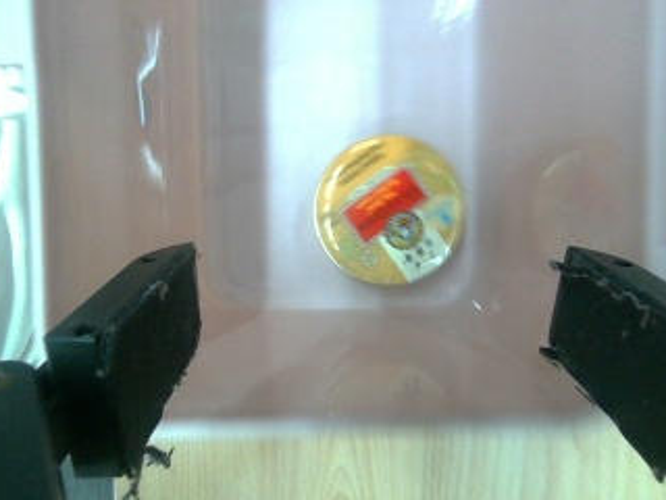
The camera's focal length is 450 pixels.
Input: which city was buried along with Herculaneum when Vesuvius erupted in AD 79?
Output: Pompeii
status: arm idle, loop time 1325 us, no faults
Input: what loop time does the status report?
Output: 1325 us
Input: From this vantage point, how far off is the surface at column 548, row 130? No need to be exact.
Output: Approximately 23 cm.
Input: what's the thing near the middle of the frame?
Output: Round gold tin or disc with a red label
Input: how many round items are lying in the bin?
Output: There is one round item in the bin.
Input: Report the depth value at the disc seen at column 390, row 223. No need to be exact.
Output: Looks like 22 cm.
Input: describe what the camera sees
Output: An open gripper with black fingers is over a pale pinkish plastic bin with a round, shiny item in it, on a light wood surface.
